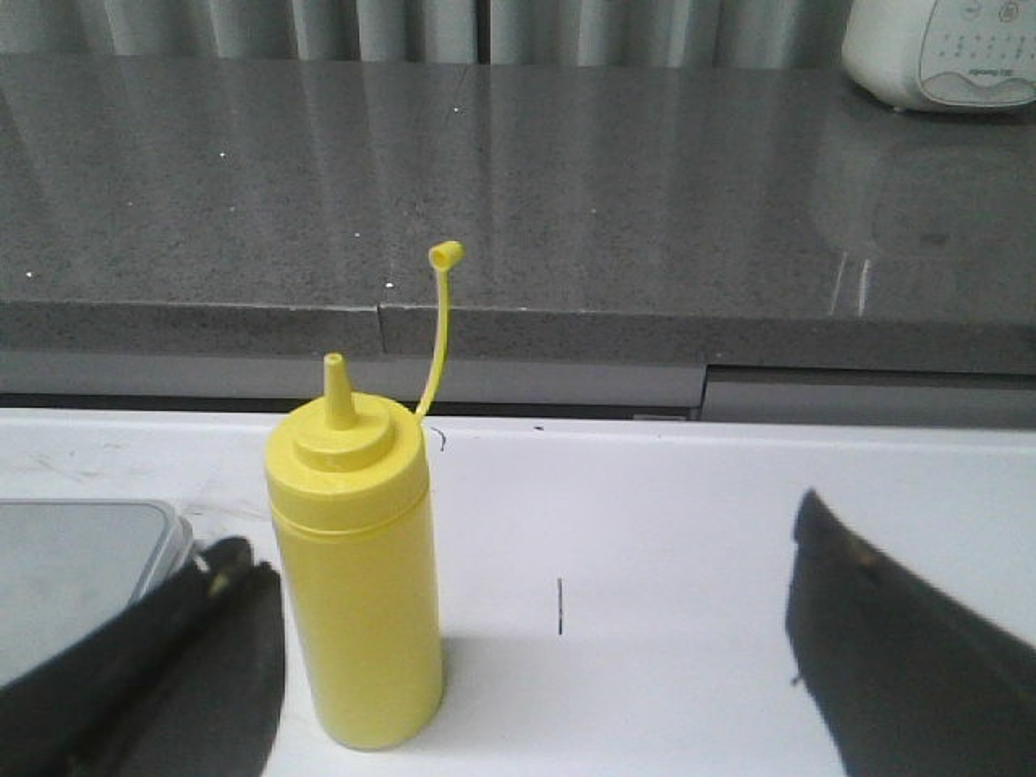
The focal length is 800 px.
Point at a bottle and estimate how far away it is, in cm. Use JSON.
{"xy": [347, 465], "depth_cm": 28.9}
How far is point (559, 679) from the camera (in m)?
0.41
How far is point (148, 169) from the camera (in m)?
0.72
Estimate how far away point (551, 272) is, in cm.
56.3
